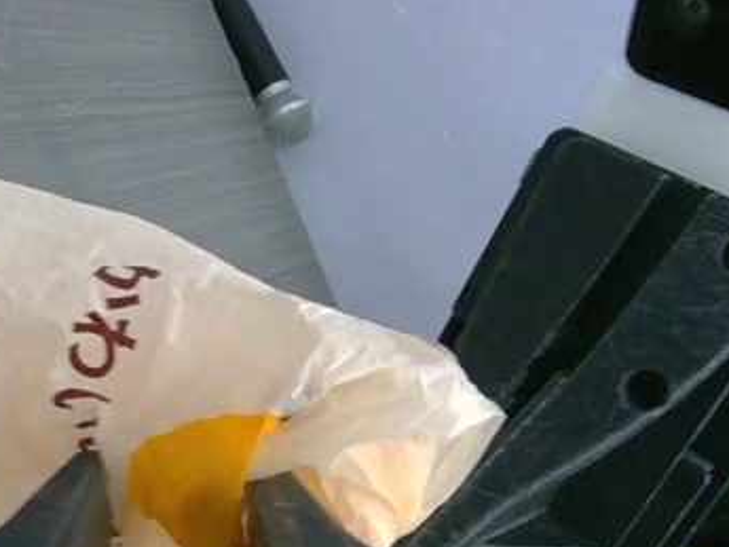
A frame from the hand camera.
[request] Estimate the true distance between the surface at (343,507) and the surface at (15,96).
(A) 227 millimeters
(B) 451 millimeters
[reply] (B)
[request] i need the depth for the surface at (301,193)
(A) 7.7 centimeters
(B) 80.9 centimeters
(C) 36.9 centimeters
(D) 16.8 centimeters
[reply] (B)
